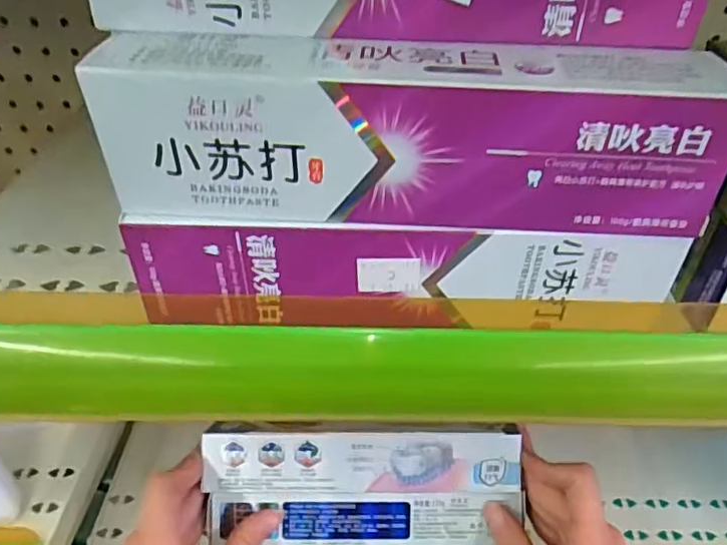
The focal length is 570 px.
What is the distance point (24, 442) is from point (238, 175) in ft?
1.11

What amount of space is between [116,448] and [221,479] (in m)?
0.14

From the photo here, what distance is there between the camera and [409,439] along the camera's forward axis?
1.182 ft

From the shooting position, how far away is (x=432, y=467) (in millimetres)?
358

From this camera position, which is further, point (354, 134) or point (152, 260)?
point (152, 260)

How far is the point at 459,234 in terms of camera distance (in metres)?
0.20

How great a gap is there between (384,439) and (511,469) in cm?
8.3

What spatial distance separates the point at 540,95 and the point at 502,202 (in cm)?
3.6

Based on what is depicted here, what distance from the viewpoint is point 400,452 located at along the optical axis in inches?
14.16

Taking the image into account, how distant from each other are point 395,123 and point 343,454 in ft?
0.81

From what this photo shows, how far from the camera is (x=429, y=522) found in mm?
369

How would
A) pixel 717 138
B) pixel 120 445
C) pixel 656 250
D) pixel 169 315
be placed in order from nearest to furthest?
pixel 717 138 → pixel 656 250 → pixel 169 315 → pixel 120 445

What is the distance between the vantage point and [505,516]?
0.36m

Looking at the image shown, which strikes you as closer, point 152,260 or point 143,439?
point 152,260

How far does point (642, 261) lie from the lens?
203mm

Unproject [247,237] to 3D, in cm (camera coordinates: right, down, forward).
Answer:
(-4.0, -1.2, 20.1)

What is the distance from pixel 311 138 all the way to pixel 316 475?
0.811 ft

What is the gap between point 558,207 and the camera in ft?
0.62

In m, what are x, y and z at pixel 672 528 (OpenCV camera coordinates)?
(0.228, 0.189, 0.410)

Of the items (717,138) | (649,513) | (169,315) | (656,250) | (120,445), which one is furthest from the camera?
(120,445)

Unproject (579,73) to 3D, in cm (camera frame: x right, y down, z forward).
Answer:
(6.7, -6.2, 17.3)

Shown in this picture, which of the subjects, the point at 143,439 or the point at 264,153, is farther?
the point at 143,439

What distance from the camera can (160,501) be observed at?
0.33 m
